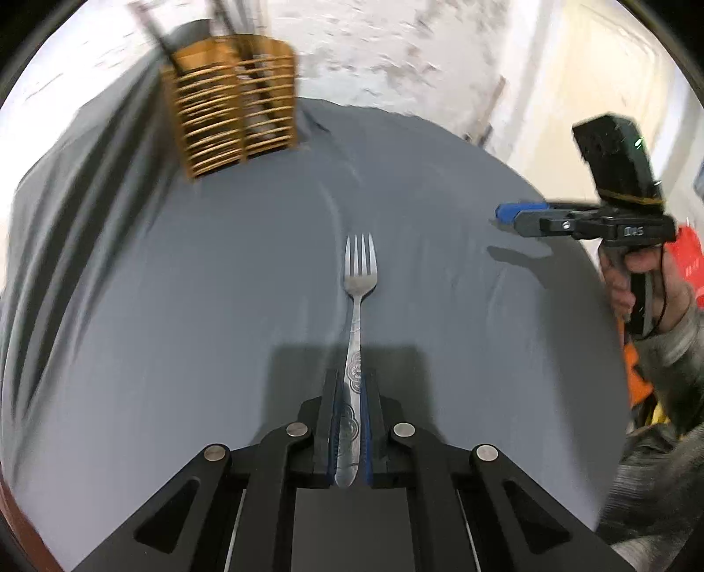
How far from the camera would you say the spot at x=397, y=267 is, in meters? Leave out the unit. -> 0.170
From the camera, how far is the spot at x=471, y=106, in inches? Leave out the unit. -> 35.9
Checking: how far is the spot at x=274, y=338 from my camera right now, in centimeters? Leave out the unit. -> 13.7
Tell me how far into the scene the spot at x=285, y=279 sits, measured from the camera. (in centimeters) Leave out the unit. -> 16.0
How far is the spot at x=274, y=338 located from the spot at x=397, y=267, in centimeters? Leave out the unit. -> 8.8
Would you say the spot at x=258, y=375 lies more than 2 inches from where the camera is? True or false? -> True.
